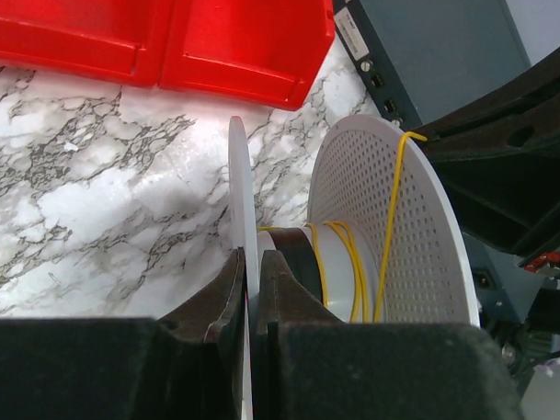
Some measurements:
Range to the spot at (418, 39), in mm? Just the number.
389
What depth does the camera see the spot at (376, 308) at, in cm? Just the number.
16
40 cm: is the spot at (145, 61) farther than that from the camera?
No.
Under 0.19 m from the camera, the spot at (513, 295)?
No.
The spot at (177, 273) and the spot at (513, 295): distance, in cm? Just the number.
40
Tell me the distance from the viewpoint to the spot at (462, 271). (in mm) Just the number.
116
